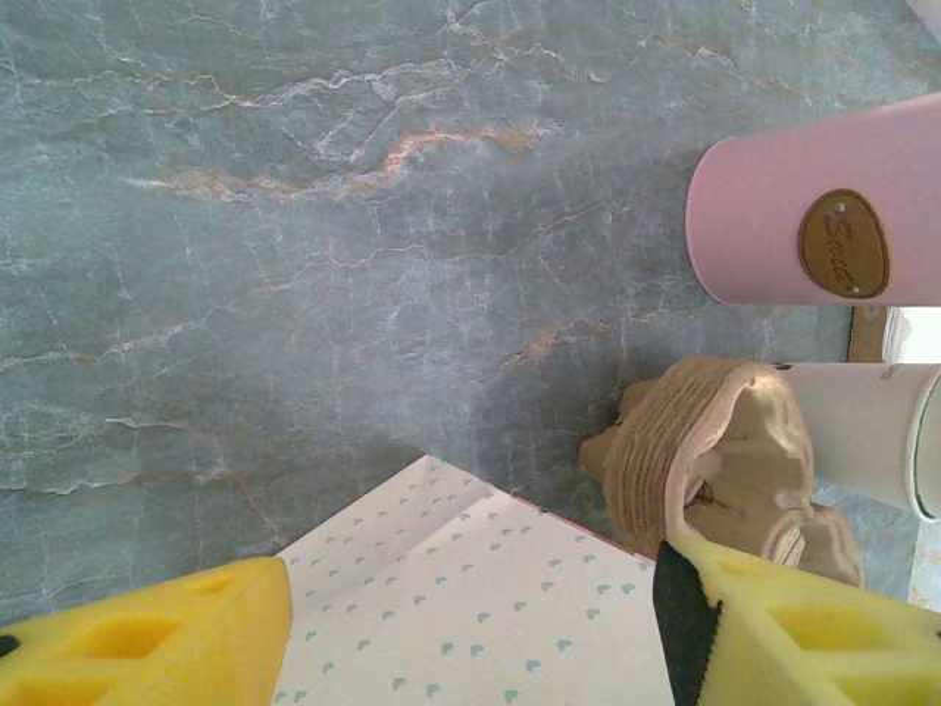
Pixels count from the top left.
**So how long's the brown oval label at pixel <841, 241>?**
I'd say 2.1 in.

